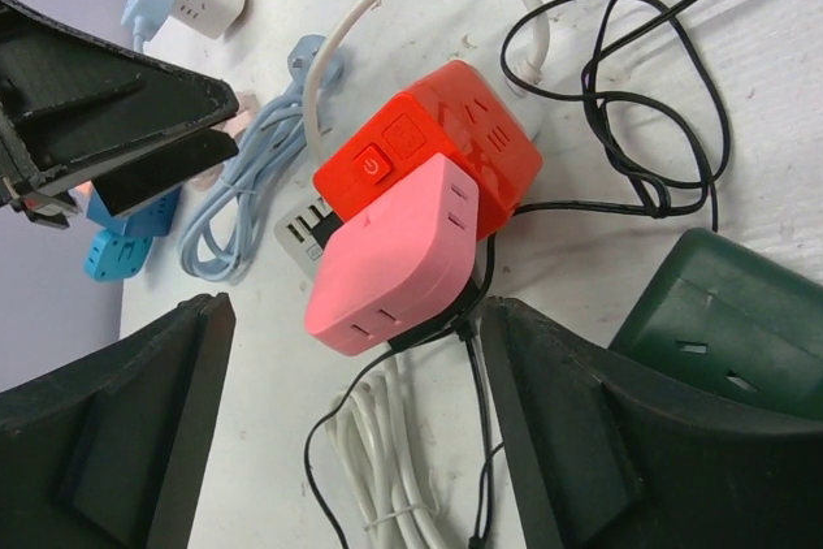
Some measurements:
Is the pink plug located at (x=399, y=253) under 12 cm across?
(A) Yes
(B) No

A

In the wrist camera image, which vertical direction is the pink plug from the red cube socket? Choose down or up.
(A) down
(B) up

A

